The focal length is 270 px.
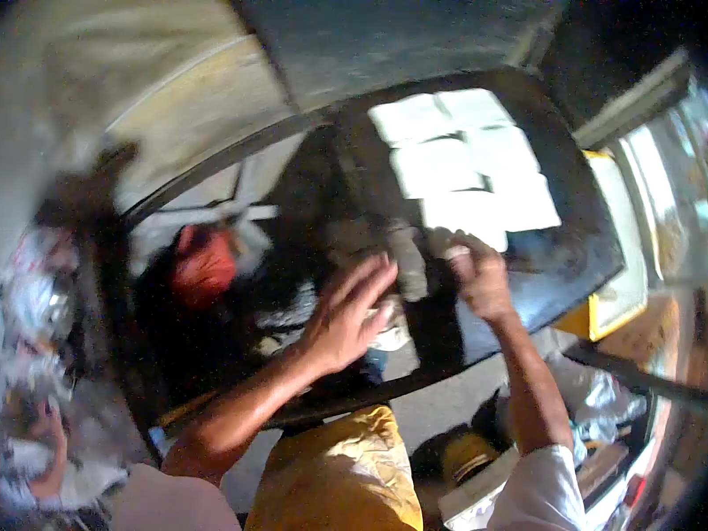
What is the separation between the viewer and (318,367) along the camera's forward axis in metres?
0.31

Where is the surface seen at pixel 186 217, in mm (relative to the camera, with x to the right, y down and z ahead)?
(-521, -154, 725)

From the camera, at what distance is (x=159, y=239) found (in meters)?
0.82

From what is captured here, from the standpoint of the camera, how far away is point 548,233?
1.482ft

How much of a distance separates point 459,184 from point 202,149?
0.56 m

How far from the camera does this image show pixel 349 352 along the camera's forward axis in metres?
0.32

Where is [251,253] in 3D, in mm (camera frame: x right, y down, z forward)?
(-379, -44, 959)

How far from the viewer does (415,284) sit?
428 mm

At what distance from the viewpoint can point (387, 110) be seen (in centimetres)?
49.6

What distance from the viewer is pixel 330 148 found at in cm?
69.0

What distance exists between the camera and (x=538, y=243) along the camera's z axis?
1.485 ft

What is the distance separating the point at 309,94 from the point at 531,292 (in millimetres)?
606

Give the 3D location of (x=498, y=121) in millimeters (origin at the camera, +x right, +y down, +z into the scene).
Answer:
(334, -323, 490)

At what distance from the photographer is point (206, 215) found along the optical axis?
76.4 cm
